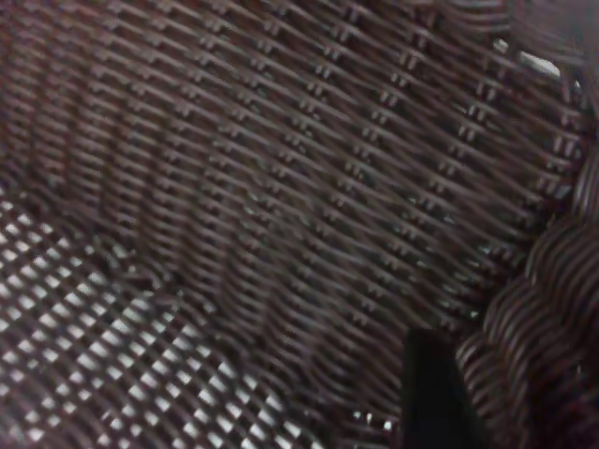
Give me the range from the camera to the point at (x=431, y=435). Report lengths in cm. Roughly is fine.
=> Maybe 9 cm.
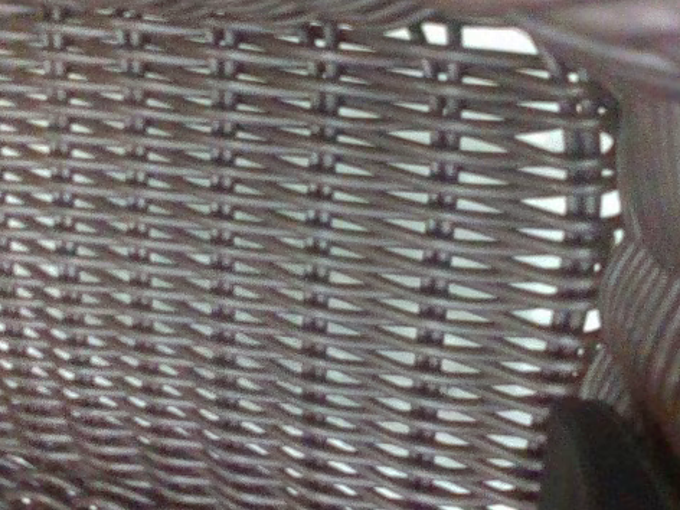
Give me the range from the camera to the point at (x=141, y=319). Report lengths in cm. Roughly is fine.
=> Maybe 22 cm.
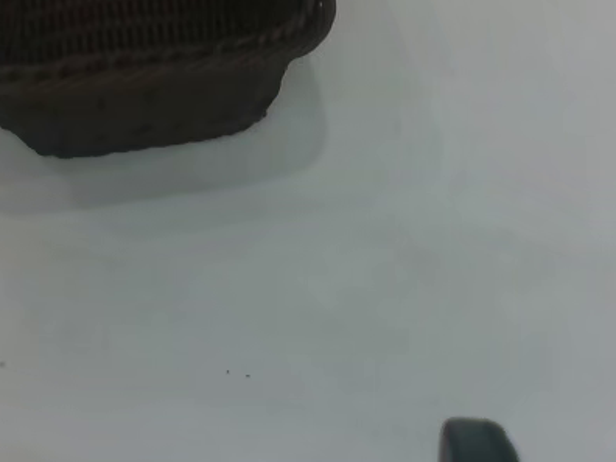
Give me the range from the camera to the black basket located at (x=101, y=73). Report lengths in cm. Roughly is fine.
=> Maybe 42 cm.
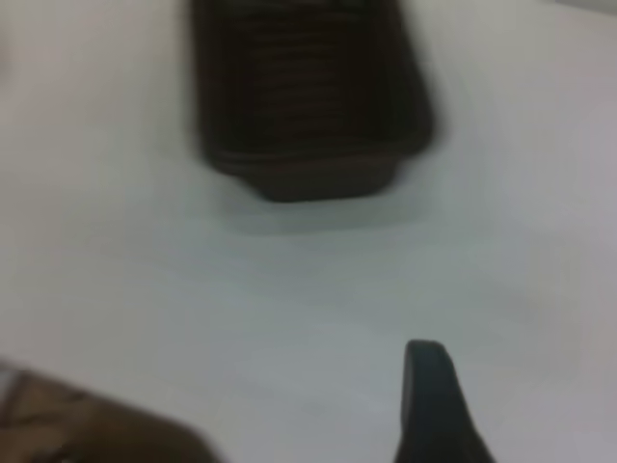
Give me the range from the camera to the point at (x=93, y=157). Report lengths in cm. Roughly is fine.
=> Maybe 57 cm.
